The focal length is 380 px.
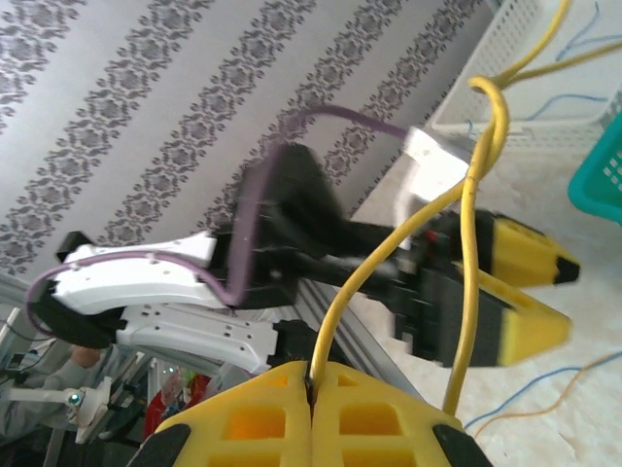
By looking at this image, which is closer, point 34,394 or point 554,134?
point 554,134

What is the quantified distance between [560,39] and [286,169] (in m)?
0.61

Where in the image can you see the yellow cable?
(471,263)

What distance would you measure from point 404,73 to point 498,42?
190mm

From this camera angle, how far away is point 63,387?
4.311ft

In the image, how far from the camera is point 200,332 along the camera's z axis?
0.49 metres

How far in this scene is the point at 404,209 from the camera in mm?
251

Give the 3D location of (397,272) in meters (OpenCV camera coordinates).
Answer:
(0.056, 0.023, 0.245)

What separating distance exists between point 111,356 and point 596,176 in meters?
1.57

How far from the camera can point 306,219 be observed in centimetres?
25.8

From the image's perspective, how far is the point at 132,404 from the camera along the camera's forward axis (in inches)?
47.78

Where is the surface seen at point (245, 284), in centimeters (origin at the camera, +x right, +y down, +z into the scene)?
(-5.4, 3.8, 31.4)

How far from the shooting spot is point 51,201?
650mm

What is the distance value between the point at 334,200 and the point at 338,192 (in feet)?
1.91

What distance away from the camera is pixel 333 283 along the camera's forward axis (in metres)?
0.31

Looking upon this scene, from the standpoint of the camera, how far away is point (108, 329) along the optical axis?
44.6 cm

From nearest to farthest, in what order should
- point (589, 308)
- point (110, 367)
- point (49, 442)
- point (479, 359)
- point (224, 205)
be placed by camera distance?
point (479, 359) → point (589, 308) → point (224, 205) → point (110, 367) → point (49, 442)

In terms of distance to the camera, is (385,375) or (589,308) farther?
(385,375)
